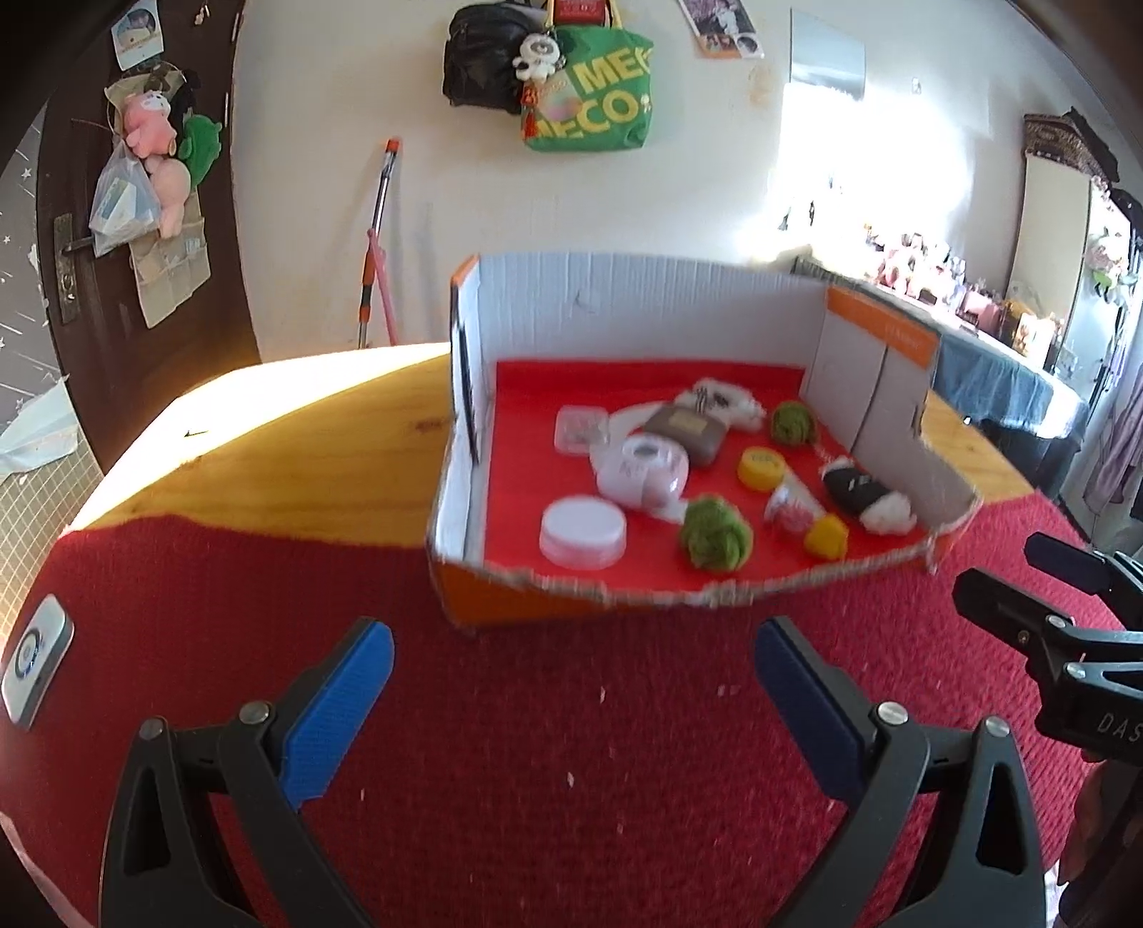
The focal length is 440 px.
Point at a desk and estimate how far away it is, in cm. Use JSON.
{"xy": [285, 442], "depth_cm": 28.6}
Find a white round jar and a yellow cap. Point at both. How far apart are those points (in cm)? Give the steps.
White round jar: at (581, 532), depth ≈ 19.2 cm
Yellow cap: at (761, 467), depth ≈ 24.5 cm
Difference in the image plane ≈ 11.3 cm
Depth difference = 24.5 − 19.2 = 5.3 cm
Straight-line distance = √(difference in the image plane² + depth difference²) = √(11.3² + 5.3²) = 12.5 cm
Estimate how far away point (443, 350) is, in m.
0.414
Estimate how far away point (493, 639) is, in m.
0.169
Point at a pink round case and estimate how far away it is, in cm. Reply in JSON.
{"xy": [644, 472], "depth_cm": 21.4}
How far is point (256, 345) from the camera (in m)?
1.212
